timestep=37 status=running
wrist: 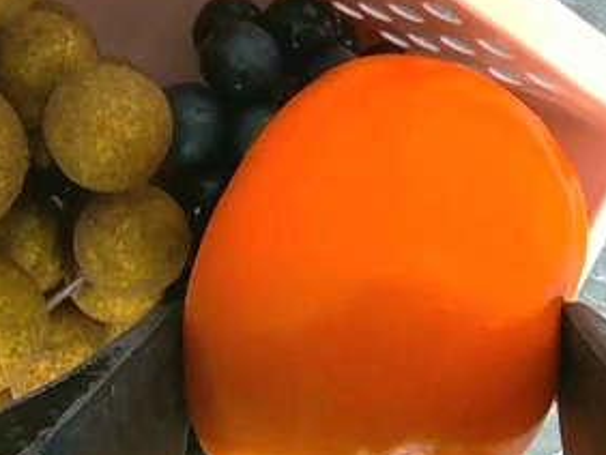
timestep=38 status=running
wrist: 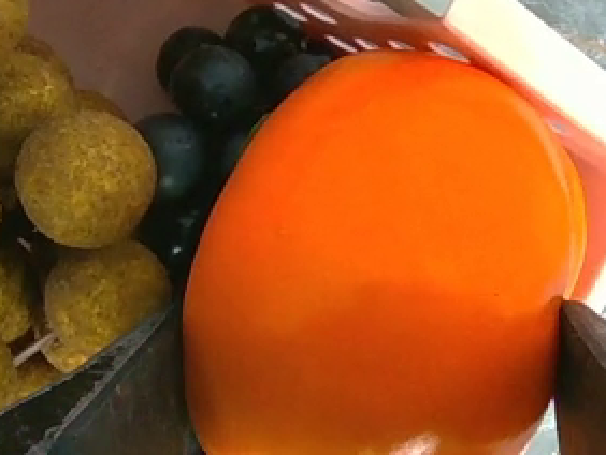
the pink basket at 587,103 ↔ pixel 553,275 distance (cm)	4.1
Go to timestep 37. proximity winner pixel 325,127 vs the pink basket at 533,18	pixel 325,127
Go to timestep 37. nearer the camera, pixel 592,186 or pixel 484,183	pixel 484,183
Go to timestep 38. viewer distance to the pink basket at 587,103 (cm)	14.9
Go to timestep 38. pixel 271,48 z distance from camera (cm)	17.4
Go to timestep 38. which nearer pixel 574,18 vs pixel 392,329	pixel 392,329
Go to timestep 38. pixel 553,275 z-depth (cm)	12.4
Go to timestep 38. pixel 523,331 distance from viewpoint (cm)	12.1
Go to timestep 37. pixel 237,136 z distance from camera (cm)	18.0
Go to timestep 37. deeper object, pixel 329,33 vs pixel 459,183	pixel 329,33
